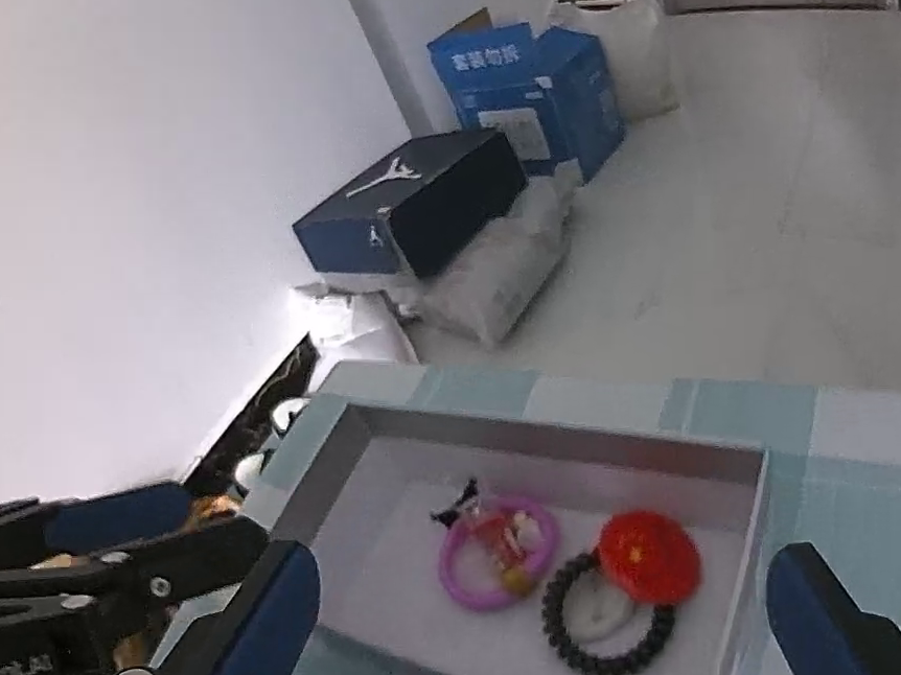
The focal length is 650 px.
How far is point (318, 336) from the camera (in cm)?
106.7
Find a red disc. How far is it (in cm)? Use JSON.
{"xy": [647, 555], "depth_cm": 23.0}
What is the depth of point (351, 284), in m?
1.07
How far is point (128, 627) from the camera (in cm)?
11.4
